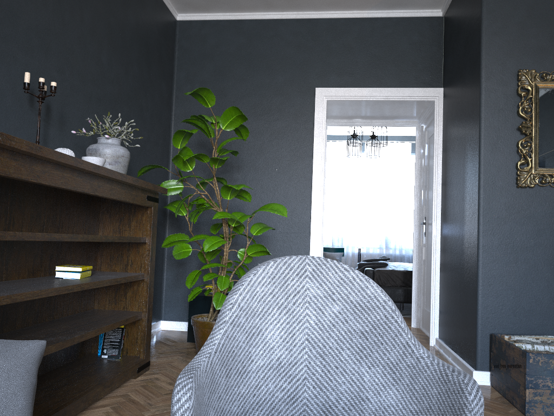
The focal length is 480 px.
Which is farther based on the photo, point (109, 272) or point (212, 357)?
point (109, 272)

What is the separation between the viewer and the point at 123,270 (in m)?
3.10

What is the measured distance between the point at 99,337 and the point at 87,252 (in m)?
0.55

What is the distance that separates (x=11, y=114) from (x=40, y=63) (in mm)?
386

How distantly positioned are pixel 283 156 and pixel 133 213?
1.74m

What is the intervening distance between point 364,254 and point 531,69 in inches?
232

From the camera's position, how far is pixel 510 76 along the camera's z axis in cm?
315

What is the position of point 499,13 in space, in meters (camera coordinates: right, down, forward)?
(1.48, -1.34, 3.18)

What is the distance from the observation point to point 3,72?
225cm

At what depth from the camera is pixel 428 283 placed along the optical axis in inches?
190

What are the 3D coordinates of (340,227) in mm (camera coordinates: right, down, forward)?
(1170, 222, 8826)

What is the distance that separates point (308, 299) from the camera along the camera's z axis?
127cm

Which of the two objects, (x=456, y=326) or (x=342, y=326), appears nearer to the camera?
(x=342, y=326)

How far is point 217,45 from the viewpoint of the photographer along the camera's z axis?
4.58 metres

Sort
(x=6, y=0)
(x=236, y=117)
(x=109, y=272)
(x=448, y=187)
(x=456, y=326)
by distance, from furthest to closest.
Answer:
1. (x=448, y=187)
2. (x=456, y=326)
3. (x=236, y=117)
4. (x=109, y=272)
5. (x=6, y=0)

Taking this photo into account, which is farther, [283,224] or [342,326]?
[283,224]

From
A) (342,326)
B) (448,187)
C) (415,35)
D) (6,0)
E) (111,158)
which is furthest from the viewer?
(415,35)

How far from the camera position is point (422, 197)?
5.11 metres

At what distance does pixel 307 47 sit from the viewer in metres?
4.48

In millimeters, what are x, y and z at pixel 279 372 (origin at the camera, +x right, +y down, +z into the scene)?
(6, 396, 1213)

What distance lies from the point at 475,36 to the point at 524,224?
1.34 metres

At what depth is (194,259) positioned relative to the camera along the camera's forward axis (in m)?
4.48

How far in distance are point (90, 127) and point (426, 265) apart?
3468 millimetres
